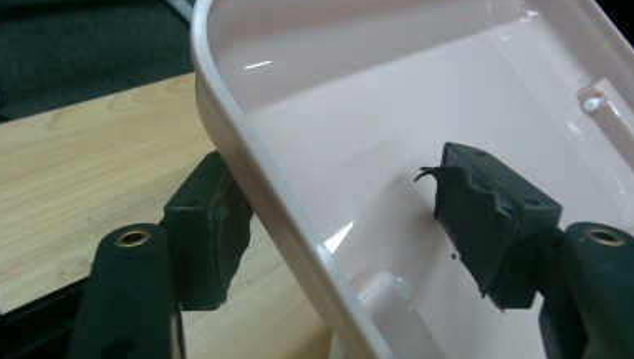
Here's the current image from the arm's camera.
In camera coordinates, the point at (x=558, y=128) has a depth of 18.2 cm.
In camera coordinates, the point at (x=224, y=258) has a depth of 8.0 cm.
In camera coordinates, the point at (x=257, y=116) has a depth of 11.4 cm.
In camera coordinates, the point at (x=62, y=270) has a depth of 18.9 cm.
